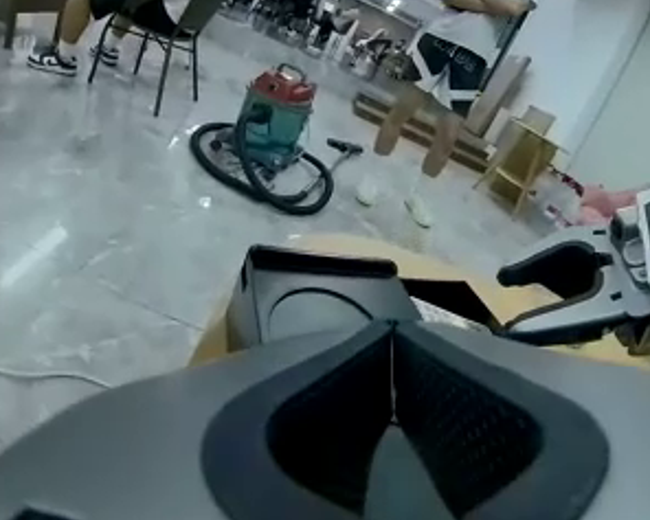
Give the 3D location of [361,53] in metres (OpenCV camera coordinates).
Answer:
(0.493, -3.250, 4.573)

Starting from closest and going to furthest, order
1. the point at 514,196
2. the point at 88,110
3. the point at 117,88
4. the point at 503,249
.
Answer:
the point at 88,110
the point at 117,88
the point at 503,249
the point at 514,196

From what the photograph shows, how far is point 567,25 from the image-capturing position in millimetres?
2640

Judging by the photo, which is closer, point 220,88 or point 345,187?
point 345,187

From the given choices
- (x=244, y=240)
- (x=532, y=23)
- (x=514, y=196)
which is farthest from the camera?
(x=532, y=23)

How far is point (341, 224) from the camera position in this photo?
1411mm

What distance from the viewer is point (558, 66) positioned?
109.41 inches

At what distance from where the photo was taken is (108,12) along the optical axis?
1169mm

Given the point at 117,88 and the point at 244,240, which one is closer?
the point at 244,240

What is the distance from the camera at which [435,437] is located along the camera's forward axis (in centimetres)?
9.8

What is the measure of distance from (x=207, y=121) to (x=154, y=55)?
1.111 metres

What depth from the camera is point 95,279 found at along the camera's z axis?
0.771 m

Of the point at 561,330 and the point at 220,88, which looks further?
the point at 220,88

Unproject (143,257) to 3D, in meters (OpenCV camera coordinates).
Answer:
(-0.484, 0.012, 0.883)

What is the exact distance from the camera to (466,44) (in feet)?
3.811

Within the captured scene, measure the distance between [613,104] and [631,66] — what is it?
0.426m

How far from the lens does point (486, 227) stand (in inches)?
81.99

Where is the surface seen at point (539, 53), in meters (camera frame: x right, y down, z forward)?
(2.768, -2.573, 3.157)

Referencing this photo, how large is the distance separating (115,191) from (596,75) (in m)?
3.838

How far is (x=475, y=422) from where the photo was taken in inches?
3.23

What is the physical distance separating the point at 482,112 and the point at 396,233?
346.3 cm

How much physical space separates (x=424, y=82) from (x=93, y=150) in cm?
144.9

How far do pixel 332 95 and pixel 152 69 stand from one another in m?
2.083
